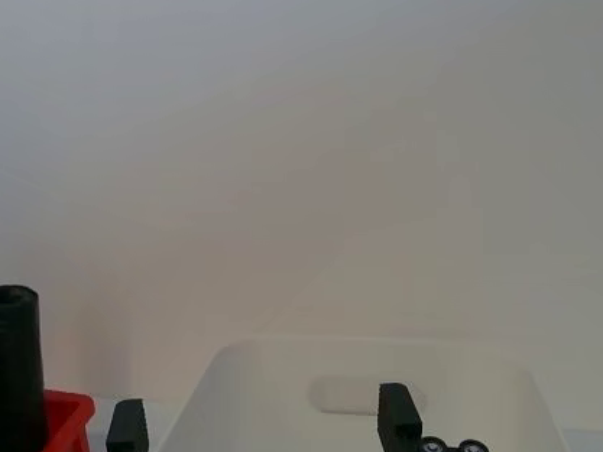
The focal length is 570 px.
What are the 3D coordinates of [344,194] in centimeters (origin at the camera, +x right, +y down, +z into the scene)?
(3.2, -2.4, 43.7)

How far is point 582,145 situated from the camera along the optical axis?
40.0 cm

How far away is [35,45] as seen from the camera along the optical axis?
1.413ft

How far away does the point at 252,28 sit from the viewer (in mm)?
405

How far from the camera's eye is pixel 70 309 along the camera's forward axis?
512 mm

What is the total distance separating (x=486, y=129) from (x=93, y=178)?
307 millimetres

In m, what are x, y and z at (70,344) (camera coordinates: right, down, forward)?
(-0.221, 0.114, 0.526)

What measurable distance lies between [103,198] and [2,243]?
0.385 feet

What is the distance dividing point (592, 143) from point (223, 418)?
1.013ft

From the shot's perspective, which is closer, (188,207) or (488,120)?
(488,120)

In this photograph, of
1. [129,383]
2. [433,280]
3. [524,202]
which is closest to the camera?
[524,202]

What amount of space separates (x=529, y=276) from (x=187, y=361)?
29.6cm

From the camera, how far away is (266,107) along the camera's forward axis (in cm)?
42.2

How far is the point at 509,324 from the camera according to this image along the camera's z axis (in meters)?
0.45

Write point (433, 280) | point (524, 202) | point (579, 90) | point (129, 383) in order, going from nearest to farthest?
point (579, 90), point (524, 202), point (433, 280), point (129, 383)

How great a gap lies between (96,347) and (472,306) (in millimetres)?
337

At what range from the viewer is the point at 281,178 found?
440 millimetres

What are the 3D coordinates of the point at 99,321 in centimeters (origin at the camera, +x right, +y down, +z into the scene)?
(-18.7, 8.8, 51.1)

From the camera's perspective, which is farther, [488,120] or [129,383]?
[129,383]

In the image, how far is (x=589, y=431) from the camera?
0.47 m

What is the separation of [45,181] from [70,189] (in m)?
0.02

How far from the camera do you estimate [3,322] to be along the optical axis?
13.49 inches

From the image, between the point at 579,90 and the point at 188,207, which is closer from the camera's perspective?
the point at 579,90
